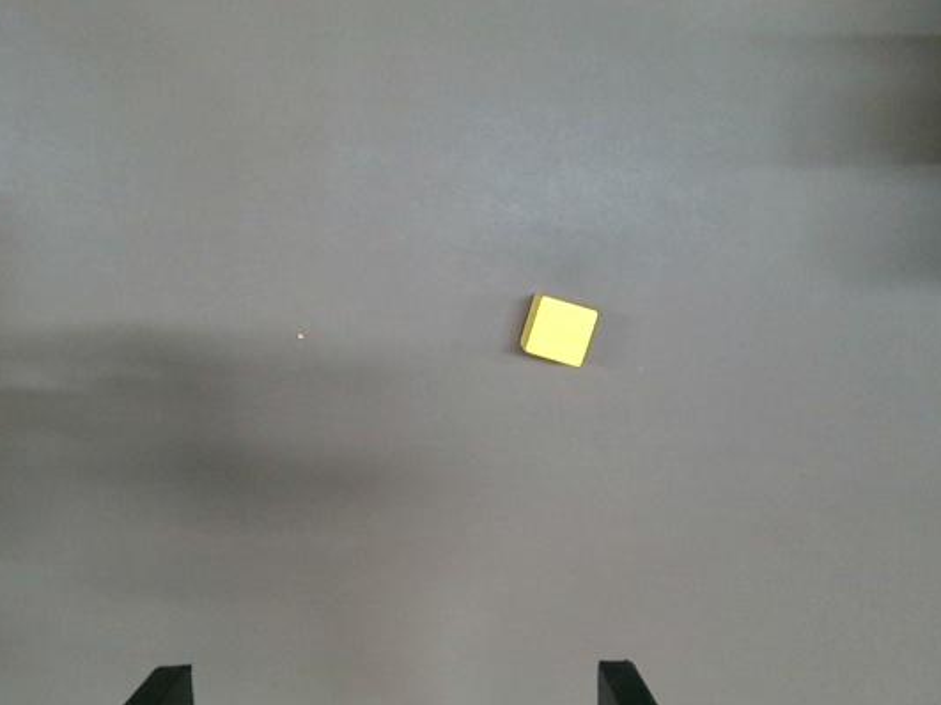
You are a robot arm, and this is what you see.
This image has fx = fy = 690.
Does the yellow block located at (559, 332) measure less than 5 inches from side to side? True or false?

True

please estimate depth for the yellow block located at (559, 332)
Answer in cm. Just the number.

57.7

